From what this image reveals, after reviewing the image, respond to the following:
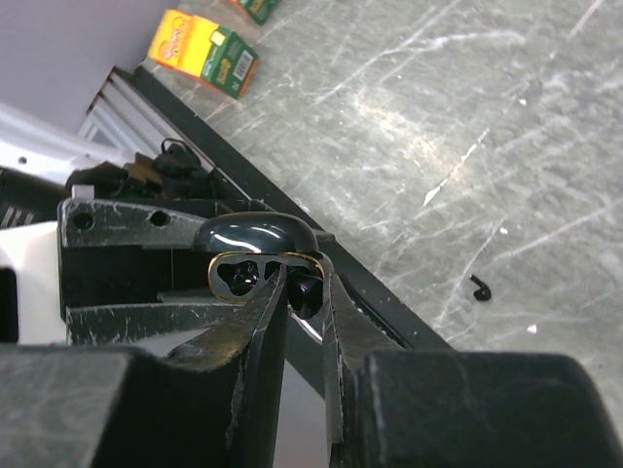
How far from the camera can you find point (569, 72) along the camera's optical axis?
15.79 inches

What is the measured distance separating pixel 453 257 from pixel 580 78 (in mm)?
229

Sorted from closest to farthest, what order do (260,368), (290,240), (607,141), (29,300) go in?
(260,368) < (290,240) < (29,300) < (607,141)

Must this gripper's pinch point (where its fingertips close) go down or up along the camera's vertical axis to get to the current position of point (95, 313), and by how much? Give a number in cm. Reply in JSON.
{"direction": "down", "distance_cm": 1.9}

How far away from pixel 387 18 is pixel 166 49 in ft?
0.977

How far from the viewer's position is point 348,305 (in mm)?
106

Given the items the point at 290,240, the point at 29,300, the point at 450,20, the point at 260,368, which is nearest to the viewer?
the point at 260,368

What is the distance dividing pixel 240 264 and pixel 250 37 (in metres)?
0.493

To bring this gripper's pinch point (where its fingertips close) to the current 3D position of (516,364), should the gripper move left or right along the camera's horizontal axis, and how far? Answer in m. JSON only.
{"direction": "right", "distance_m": 0.022}

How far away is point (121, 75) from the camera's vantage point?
2.119 ft

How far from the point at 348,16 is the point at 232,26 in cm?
18.2

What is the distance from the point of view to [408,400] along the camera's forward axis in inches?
1.20

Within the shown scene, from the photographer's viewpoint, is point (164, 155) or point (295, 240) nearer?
point (295, 240)

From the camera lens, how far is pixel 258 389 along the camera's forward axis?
2.84 inches

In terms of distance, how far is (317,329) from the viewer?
48.3 cm

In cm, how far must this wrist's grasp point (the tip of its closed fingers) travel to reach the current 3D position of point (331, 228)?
34.1

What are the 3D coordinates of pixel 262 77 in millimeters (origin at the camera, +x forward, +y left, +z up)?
(540, 80, 218)

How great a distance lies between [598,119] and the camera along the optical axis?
1.277ft

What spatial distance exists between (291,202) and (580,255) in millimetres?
335

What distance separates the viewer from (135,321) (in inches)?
7.10

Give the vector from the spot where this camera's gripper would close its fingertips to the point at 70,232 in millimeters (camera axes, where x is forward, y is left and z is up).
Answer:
(21, 106, 18)

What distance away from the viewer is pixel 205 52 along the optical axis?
19.45 inches

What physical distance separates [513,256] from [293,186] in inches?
10.95

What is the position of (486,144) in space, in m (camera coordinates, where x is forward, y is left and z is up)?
(0.427, -0.188, 0.098)

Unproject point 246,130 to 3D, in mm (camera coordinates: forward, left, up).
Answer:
(545, 102, 145)

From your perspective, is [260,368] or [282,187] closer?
[260,368]

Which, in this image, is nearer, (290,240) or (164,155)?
(290,240)
